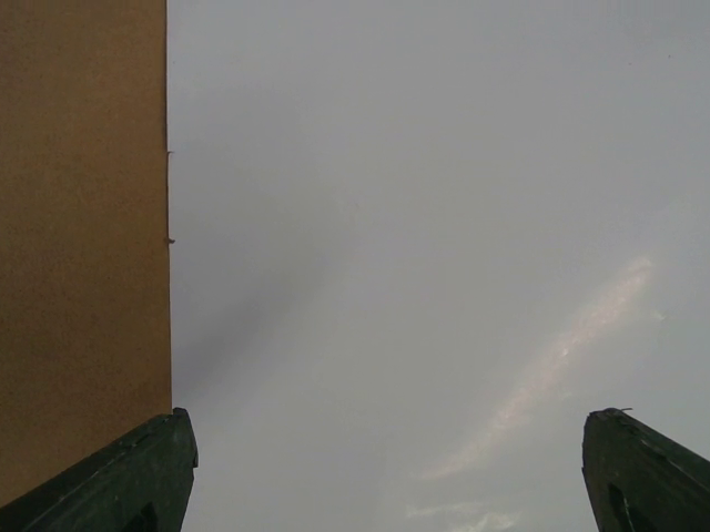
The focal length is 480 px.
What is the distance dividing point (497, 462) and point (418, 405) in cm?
4.5

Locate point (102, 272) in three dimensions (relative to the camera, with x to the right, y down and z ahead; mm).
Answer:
(-91, 2, 178)

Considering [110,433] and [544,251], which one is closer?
[110,433]

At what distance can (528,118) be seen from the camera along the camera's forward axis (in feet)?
0.747

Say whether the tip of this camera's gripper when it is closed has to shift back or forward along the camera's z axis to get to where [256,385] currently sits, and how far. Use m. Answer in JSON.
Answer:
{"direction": "forward", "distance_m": 0.089}

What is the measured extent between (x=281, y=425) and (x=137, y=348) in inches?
2.35

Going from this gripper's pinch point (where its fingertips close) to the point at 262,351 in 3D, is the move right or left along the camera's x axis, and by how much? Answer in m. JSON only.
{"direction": "left", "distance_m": 0.042}

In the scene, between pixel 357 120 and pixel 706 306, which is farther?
pixel 706 306

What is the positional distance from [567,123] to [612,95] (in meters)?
0.034

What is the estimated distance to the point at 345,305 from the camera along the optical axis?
19.6 cm

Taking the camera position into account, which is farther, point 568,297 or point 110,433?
point 568,297

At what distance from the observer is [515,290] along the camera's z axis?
0.215 meters

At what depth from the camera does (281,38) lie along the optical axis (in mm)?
206

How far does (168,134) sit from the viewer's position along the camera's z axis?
19.0 cm

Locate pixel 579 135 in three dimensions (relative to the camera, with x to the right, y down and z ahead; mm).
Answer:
(112, -65, 233)

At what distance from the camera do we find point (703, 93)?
25.3 cm

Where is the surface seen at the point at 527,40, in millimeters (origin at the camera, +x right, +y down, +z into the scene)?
(86, -112, 233)

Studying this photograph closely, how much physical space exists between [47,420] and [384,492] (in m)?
0.125

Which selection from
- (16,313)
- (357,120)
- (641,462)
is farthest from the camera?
(357,120)

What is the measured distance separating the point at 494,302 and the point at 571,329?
4.2 centimetres

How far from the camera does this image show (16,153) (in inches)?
6.99

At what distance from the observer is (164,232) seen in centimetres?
18.4

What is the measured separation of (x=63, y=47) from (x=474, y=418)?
0.220 meters

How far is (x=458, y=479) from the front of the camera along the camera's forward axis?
0.652 feet

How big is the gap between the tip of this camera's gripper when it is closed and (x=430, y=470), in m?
0.115

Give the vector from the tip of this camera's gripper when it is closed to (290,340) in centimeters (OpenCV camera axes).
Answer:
(-3.2, -0.5, 9.4)

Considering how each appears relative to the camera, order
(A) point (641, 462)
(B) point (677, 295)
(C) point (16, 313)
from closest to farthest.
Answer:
(A) point (641, 462) → (C) point (16, 313) → (B) point (677, 295)
